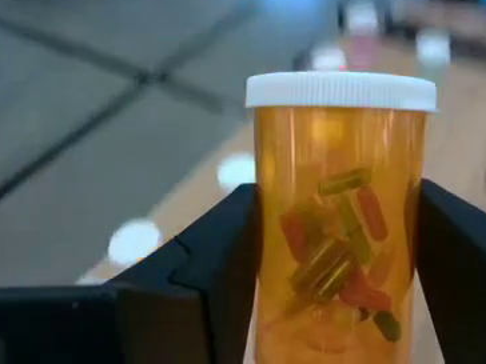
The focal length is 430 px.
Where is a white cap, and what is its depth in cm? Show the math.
Position in the image: (281, 90)
Opposite edges: (247, 88), (436, 92)
Apparent size = √((436 - 247)² + (92 - 88)²) = 189 px
True size ≈ 4.1 cm
Distance = focal length · true size / apparent size = 430 · 4.1 / 189 = 9.3 cm
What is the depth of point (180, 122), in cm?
187.2
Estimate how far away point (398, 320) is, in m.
0.090
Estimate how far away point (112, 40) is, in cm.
243.2
